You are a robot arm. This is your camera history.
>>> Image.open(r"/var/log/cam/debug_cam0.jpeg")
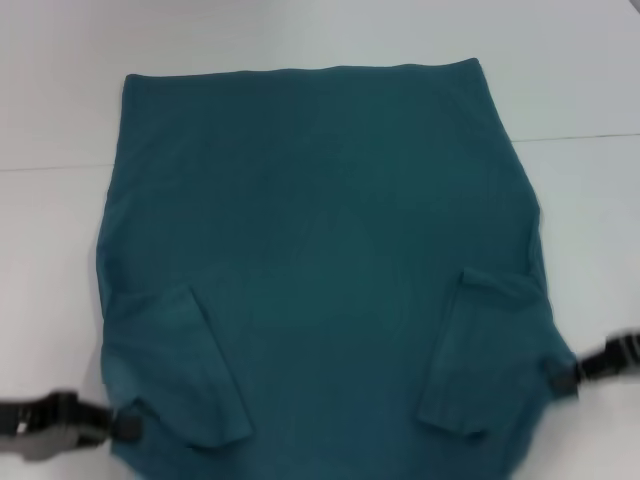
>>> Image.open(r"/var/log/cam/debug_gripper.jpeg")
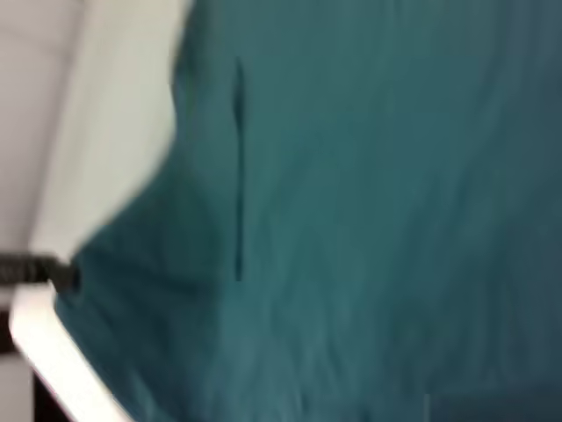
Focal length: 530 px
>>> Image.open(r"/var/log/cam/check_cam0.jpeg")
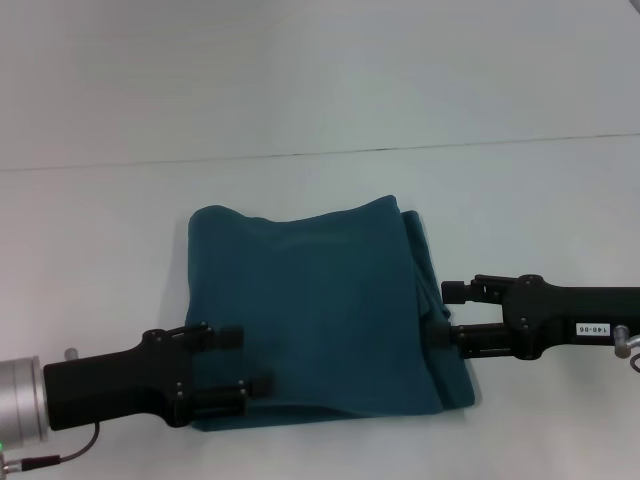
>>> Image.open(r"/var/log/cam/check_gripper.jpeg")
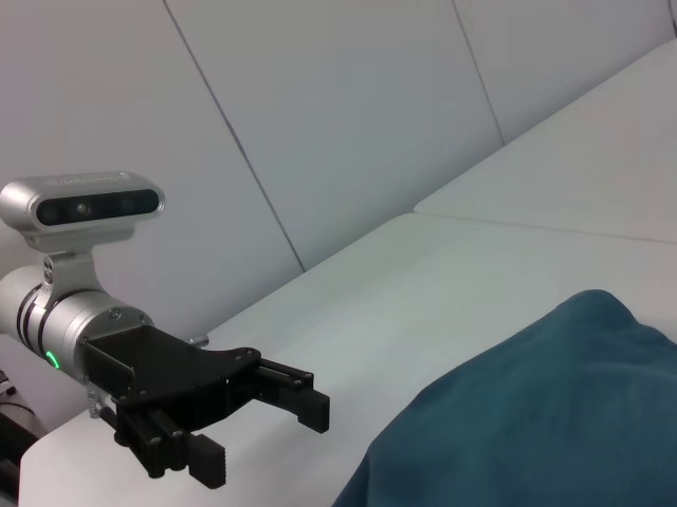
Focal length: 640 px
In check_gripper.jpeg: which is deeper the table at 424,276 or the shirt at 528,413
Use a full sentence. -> Of the table at 424,276 and the shirt at 528,413, the more distant from the viewpoint is the table.
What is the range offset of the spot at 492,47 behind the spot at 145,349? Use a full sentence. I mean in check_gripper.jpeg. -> How much farther the spot at 492,47 is than the spot at 145,349 from the camera: 23.0 in.
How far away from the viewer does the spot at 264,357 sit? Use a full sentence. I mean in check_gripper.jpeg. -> Along the camera's viewing axis, the spot at 264,357 is 27.3 in out.
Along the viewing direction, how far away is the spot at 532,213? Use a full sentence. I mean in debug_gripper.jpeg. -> The spot at 532,213 has a depth from the camera of 10.2 in.
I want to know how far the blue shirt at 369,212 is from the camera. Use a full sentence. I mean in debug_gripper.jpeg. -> The distance from the camera to the blue shirt at 369,212 is 13.1 in.
